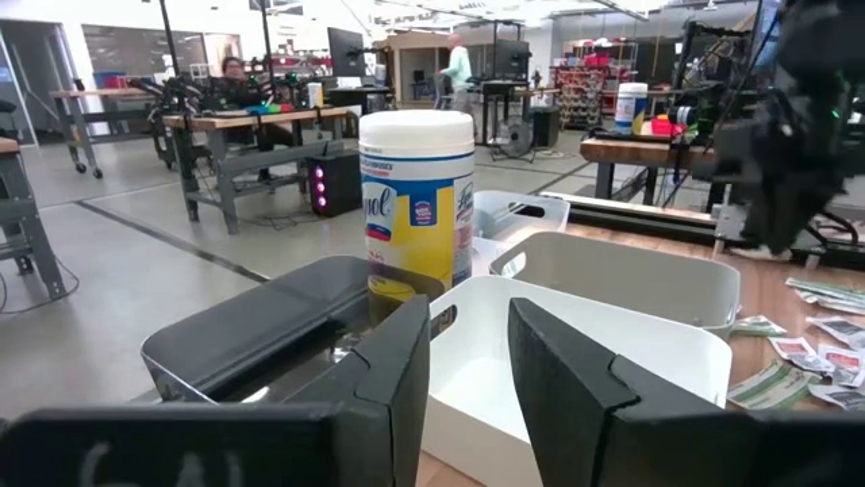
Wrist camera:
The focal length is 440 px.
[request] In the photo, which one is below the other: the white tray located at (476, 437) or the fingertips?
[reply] The white tray located at (476, 437)
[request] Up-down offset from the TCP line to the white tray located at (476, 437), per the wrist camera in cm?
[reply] 14.2 cm down
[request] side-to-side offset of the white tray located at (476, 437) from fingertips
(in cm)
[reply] 1.4 cm right
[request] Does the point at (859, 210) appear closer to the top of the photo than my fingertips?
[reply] Yep
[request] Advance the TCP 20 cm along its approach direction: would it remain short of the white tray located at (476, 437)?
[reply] Nope
